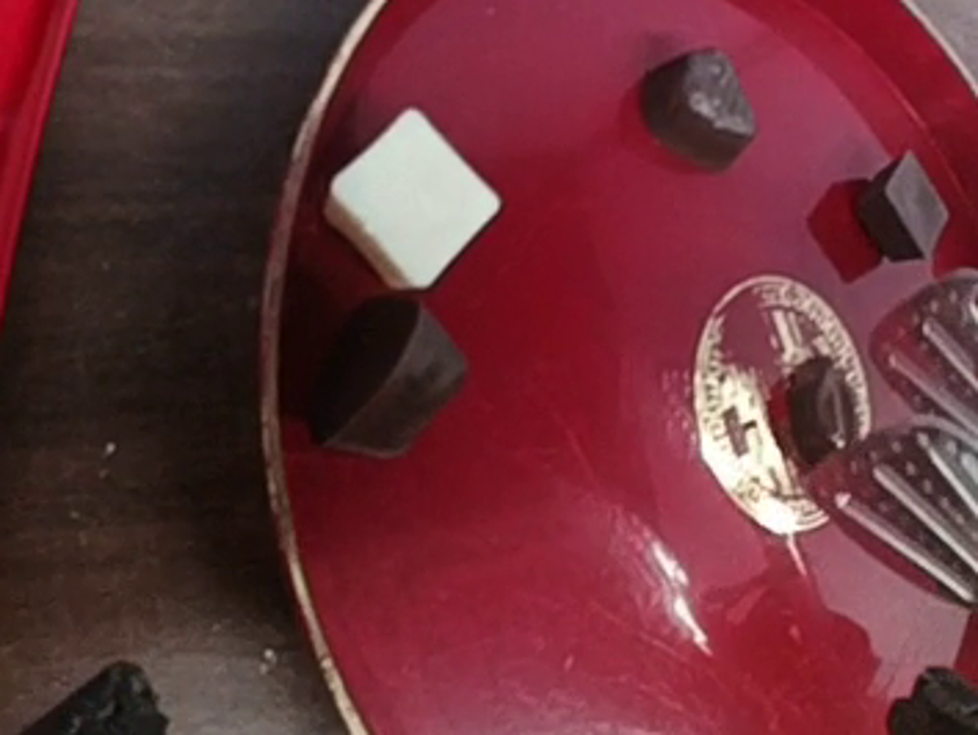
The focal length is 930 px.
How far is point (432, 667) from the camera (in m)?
0.17
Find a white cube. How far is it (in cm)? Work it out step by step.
Pixel: (407, 200)
Opposite edges: (363, 153), (456, 255)
Size in pixels = sqrt((456 - 363)**2 + (255 - 153)**2) = 138 px
True size ~ 2.7 cm
Depth = focal length * true size / size in pixels = 930 * 2.7 / 138 = 18.2 cm
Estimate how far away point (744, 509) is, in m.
0.23
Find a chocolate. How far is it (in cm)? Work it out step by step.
Pixel: (396, 366)
Opposite edges: (325, 443), (435, 318)
Size in pixels = sqrt((435 - 325)**2 + (443 - 318)**2) = 167 px
True size ~ 2.9 cm
Depth = focal length * true size / size in pixels = 930 * 2.9 / 167 = 16.1 cm
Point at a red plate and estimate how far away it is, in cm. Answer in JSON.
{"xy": [603, 675], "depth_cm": 19.3}
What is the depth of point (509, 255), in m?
0.21
